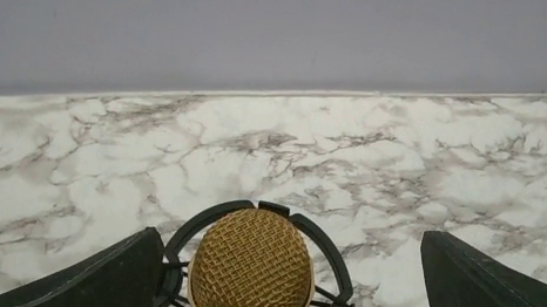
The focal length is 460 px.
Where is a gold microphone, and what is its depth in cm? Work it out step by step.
Pixel: (252, 267)
Endpoints: (188, 277), (312, 277)
Apparent size = 312 - 188 = 124 px
Actual size ≈ 4.5 cm
Depth = focal length × actual size / apparent size = 460 × 4.5 / 124 = 16.7 cm
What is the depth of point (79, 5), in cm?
49.7
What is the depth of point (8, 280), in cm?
48.2
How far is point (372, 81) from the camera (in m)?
0.680
